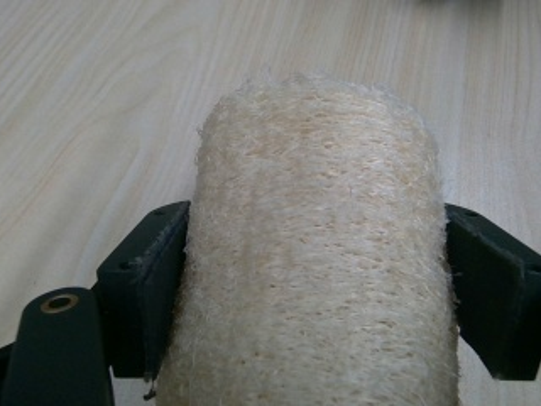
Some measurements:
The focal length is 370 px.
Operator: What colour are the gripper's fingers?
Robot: black or very dark green
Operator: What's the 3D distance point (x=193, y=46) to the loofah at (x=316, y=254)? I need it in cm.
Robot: 15.0
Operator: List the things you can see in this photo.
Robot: loofah, gripper fingers, wood-grain surface
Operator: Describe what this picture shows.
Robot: A fibrous loofah sits between the two dark fingers of a gripper, above a pale wood-grain surface.
